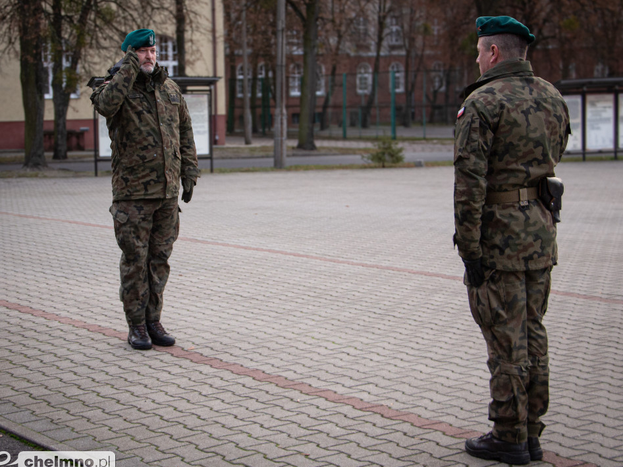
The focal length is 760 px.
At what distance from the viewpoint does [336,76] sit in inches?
1684

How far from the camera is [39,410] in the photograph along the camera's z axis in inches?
163

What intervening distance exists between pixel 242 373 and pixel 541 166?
2.32 metres

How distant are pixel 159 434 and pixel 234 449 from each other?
1.42 feet

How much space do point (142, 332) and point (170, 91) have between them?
167cm

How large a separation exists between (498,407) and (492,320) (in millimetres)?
406

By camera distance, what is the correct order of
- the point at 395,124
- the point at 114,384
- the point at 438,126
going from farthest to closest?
the point at 438,126, the point at 395,124, the point at 114,384

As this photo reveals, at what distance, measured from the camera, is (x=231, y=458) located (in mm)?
3571

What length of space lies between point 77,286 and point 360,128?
35732mm

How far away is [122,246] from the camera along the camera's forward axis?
5.09 meters

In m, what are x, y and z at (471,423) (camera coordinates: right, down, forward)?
(0.85, 1.00, 4.02)

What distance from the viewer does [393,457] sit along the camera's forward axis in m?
3.58

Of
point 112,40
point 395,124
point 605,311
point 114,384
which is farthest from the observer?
point 395,124

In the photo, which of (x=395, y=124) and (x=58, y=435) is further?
(x=395, y=124)

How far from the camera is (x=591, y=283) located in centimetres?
749

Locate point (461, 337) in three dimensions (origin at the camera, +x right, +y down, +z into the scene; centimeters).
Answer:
(112, 78, 565)

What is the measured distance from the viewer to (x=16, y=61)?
31082 millimetres

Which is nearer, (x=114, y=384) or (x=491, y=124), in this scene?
(x=491, y=124)

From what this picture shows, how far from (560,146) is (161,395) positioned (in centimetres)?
258

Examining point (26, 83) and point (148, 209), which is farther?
point (26, 83)

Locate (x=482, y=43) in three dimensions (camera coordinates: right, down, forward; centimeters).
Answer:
(79, -88, 350)

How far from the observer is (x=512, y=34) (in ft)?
11.2

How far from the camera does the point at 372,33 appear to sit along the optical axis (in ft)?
196
